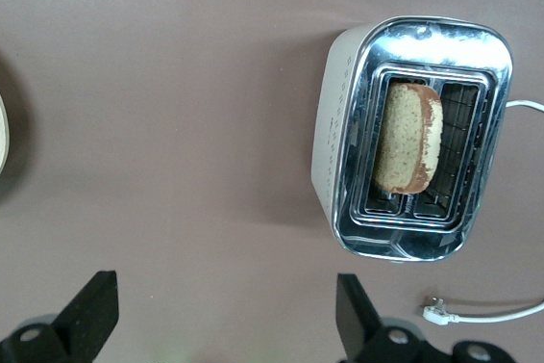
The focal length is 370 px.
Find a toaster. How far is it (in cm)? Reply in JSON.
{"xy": [351, 130], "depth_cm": 36.4}
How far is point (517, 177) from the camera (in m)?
0.557
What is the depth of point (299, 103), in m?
0.532
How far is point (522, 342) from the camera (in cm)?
62.8
